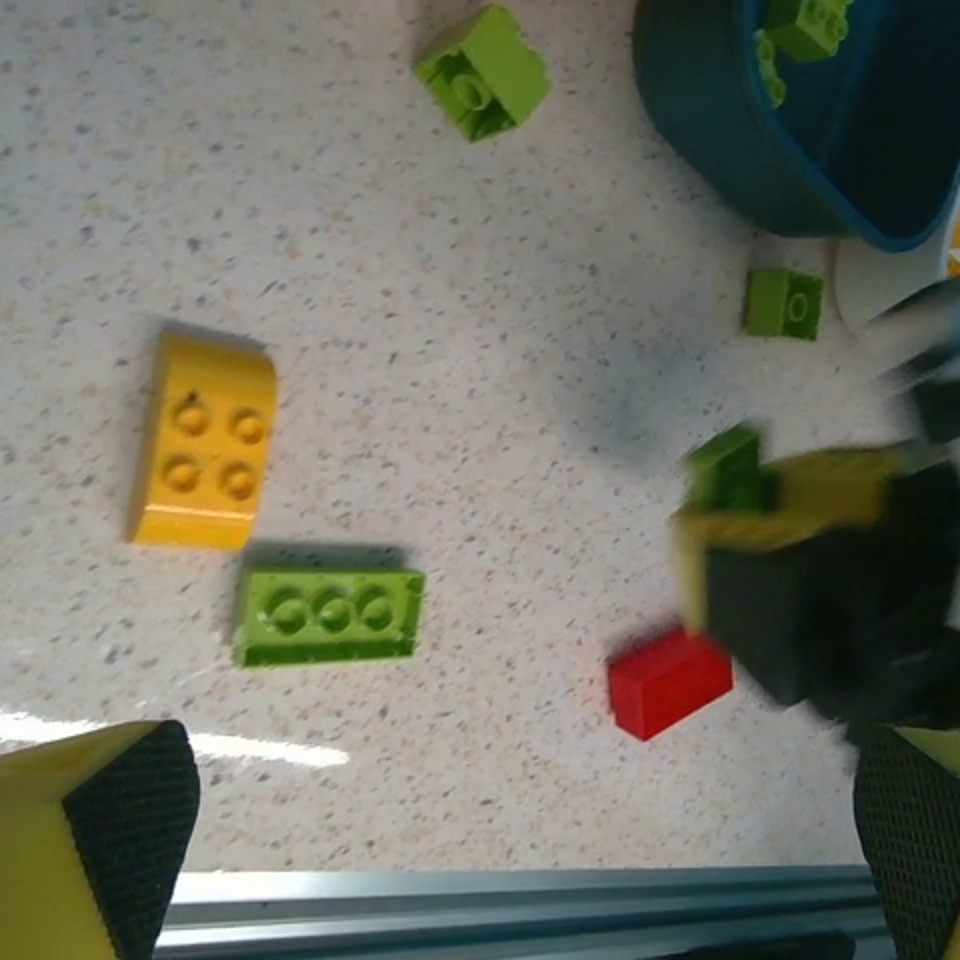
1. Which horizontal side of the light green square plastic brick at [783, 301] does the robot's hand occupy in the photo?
Left
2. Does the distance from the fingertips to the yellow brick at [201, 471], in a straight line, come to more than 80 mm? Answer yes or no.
Yes
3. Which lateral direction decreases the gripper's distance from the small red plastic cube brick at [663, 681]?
Right
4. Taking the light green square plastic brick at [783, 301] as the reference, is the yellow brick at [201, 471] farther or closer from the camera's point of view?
Closer
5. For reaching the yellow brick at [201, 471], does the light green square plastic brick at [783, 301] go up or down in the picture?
Down
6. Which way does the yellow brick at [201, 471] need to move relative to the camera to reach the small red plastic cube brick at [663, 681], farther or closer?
Farther
